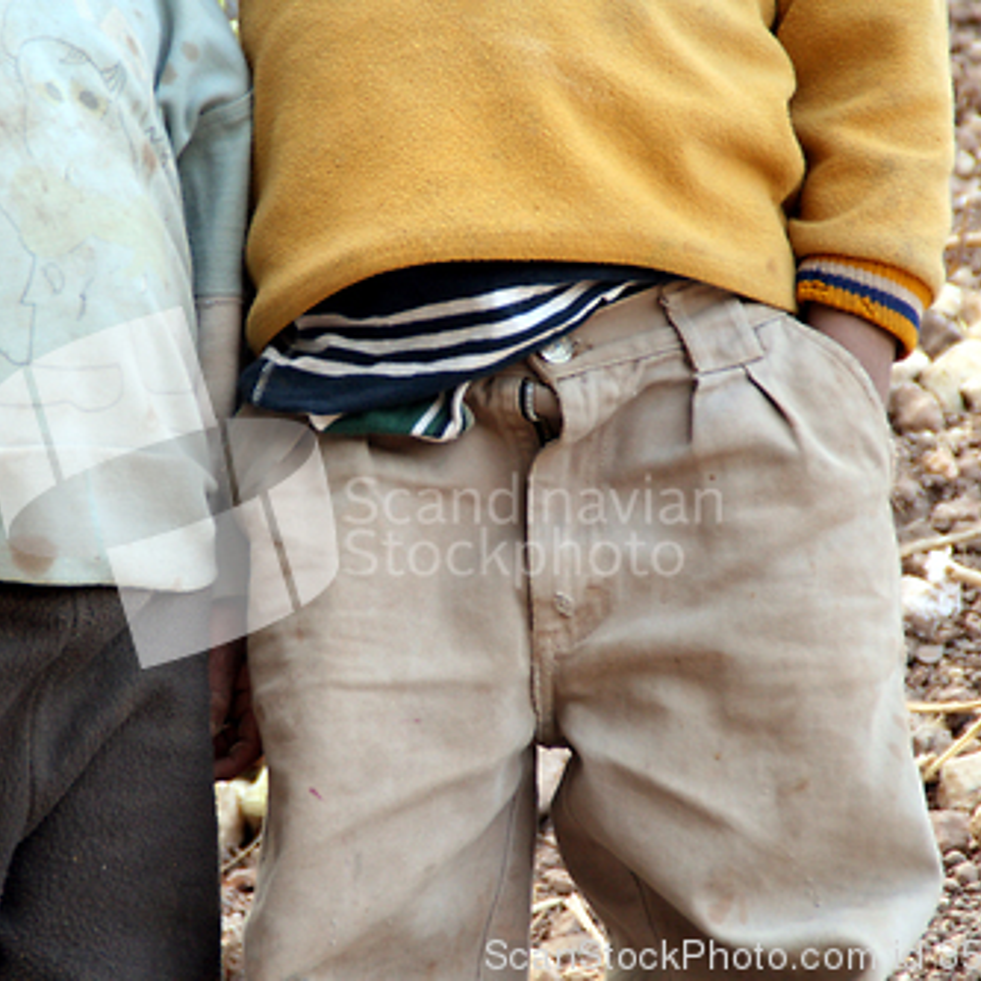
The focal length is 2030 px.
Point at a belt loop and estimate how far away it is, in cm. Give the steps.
Location: (711, 328)
Opposite edges: (673, 287), (746, 363)
Apparent size = √((746 − 673)² + (363 − 287)²) = 105 px
Actual size ≈ 5.7 cm
Depth = focal length × actual size / apparent size = 2030 × 5.7 / 105 = 110.2 cm
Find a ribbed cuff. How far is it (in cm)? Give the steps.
Location: (867, 293)
Opposite edges: (799, 269), (920, 313)
Apparent size = √((920 − 799)² + (313 − 269)²) = 129 px
Actual size ≈ 6.9 cm
Depth = focal length × actual size / apparent size = 2030 × 6.9 / 129 = 108.6 cm
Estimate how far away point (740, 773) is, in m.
1.066
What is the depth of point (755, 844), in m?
1.063
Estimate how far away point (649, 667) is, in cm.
107.7
